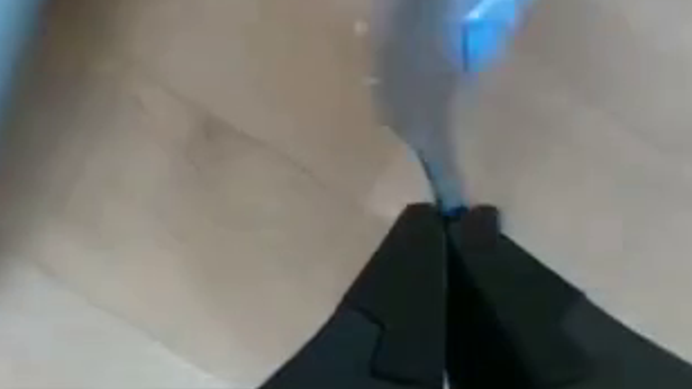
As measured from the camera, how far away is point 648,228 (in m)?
0.116

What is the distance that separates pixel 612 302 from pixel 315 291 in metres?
0.051

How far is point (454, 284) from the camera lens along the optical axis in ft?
0.280

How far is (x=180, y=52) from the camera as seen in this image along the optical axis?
0.393 ft

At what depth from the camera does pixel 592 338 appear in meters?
0.068

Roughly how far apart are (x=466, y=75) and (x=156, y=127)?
0.053 m

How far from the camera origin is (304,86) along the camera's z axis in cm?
11.8

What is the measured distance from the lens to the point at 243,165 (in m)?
0.126

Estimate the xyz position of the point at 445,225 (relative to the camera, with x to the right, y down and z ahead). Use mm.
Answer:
(13, 4, 97)

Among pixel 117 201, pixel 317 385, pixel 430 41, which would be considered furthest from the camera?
pixel 117 201

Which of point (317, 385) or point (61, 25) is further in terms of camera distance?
point (61, 25)

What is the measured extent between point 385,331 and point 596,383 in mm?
19

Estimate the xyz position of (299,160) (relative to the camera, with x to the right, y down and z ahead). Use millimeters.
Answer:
(-8, -6, 123)

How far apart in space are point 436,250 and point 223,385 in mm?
72

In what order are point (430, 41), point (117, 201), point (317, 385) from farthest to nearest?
point (117, 201) > point (430, 41) > point (317, 385)

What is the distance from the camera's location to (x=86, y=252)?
5.48 inches

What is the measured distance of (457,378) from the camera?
0.088m

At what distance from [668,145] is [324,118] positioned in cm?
5.4

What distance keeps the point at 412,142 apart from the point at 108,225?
0.058m

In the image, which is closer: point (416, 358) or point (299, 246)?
point (416, 358)

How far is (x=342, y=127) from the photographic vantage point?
119mm

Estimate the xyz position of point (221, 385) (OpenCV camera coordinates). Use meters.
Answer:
(-0.024, 0.036, 0.145)

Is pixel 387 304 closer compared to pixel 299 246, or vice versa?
pixel 387 304
